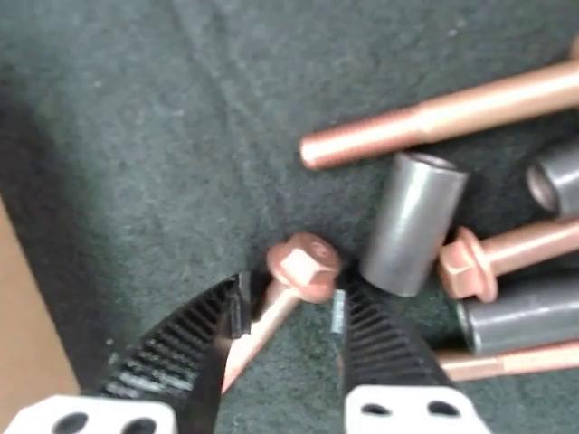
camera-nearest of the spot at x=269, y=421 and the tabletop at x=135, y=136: tabletop at x=135, y=136
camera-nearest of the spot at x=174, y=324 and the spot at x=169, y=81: spot at x=174, y=324
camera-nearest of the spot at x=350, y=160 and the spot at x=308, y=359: spot at x=350, y=160
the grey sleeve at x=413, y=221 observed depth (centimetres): 11
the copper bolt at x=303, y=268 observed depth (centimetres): 12
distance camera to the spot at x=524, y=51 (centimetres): 11
